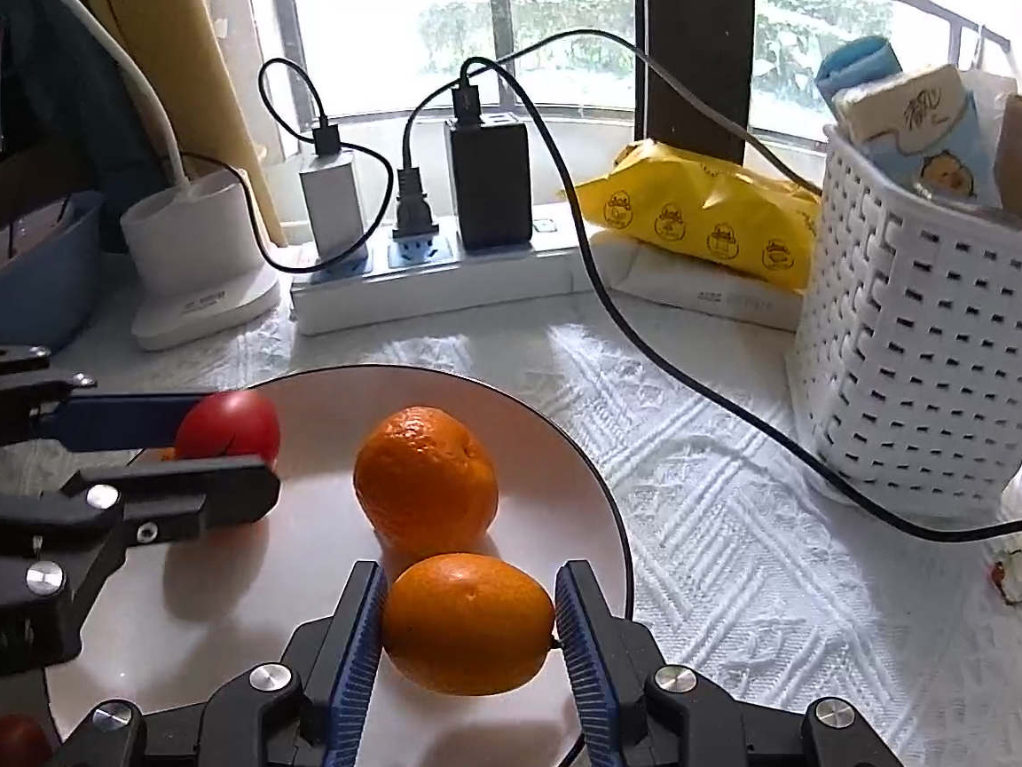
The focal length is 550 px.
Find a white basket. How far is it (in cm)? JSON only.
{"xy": [884, 385], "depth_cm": 13.2}
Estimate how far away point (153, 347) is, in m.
0.288
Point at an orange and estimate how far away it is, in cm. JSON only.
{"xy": [465, 621], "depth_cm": 10.2}
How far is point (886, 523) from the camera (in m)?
0.154
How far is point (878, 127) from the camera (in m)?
0.107
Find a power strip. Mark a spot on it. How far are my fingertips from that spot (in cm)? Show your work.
Where the fingertips would meet: pixel (473, 582), depth: about 12.9 cm
Power strip: pixel (405, 277), depth: about 26.7 cm
Ahead = object depth - fingertip depth = 26.7 - 12.9 = 13.8 cm
Right of the fingertips: about -3.3 cm
Down from the fingertips: about -11.4 cm
Straight-line distance = sqrt(ahead^2 + right^2 + down^2) = sqrt(13.8^2 + (-3.3)^2 + (-11.4)^2) = 18.2 cm
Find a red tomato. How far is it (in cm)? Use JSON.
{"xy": [228, 422], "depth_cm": 14.0}
